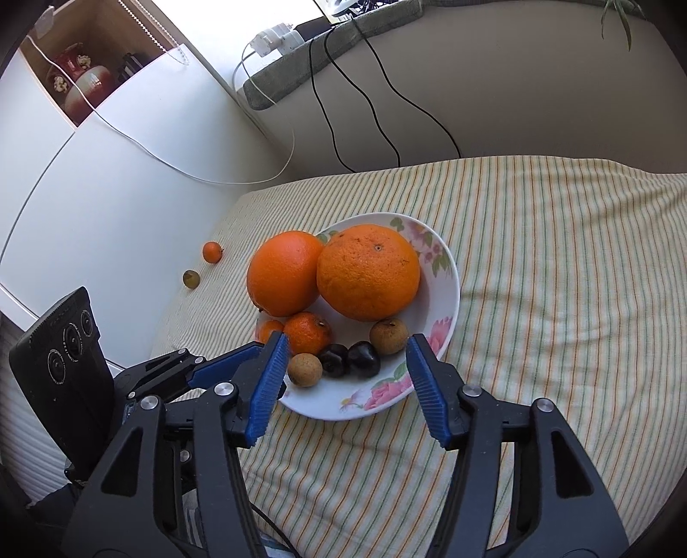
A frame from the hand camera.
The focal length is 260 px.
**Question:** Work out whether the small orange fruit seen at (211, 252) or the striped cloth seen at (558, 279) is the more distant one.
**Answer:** The small orange fruit.

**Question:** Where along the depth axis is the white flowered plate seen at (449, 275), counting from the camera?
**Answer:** Roughly 0.168 meters.

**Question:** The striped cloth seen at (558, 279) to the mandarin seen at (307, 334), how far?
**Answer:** Roughly 0.196 meters.

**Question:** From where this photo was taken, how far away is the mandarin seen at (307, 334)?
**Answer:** Roughly 0.194 meters.

